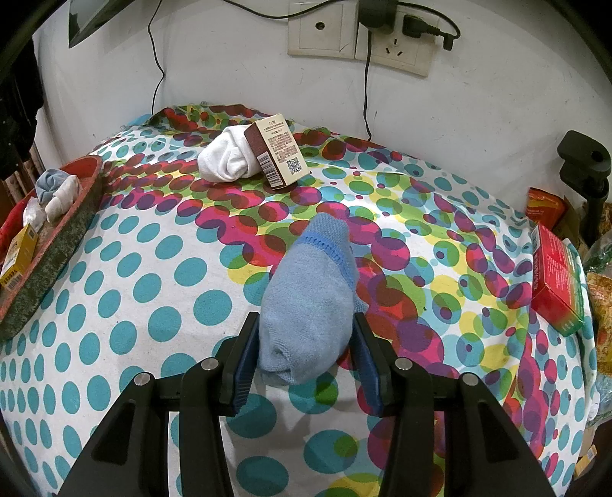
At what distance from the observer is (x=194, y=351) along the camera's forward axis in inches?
4.45

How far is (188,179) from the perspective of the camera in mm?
218

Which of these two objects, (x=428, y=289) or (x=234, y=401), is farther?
(x=428, y=289)

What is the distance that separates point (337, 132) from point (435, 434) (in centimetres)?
32.0

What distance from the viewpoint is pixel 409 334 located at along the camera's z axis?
0.124 meters

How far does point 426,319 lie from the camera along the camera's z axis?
0.129 meters

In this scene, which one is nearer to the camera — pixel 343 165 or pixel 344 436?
pixel 344 436

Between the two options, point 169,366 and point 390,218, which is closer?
point 169,366

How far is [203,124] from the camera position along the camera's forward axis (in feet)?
1.039

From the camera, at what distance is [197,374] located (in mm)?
68

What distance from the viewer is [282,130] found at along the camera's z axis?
0.562 feet

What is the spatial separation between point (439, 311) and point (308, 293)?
0.103 meters

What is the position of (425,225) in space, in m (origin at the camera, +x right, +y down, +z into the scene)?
(0.102, -0.029, 0.181)

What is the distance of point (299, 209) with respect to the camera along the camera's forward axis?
18.8 cm

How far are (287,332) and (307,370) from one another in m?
0.015

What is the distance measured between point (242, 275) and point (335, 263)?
0.077 m

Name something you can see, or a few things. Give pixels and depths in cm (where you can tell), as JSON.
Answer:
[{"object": "white sock", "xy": [226, 157], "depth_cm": 18.9}, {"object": "spotted table", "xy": [153, 275], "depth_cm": 14.2}, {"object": "blue sock", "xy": [310, 302], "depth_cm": 7.9}, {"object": "red box", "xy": [557, 283]}]

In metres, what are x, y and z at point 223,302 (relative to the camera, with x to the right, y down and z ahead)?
(-0.049, 0.026, 0.134)
